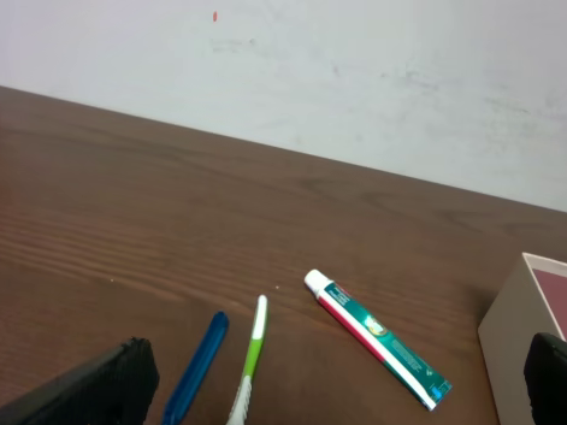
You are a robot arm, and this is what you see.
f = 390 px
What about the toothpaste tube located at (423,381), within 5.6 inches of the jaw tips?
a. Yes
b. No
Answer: b
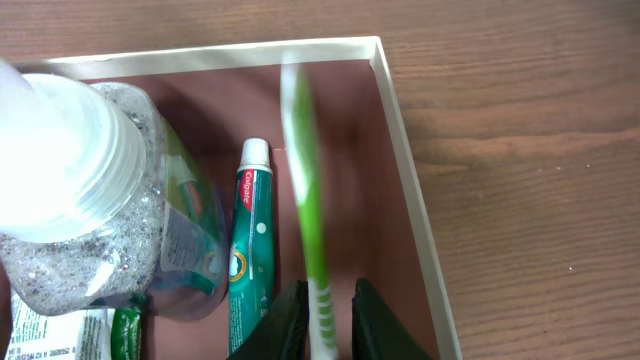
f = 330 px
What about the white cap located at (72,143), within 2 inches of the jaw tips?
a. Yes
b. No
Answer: b
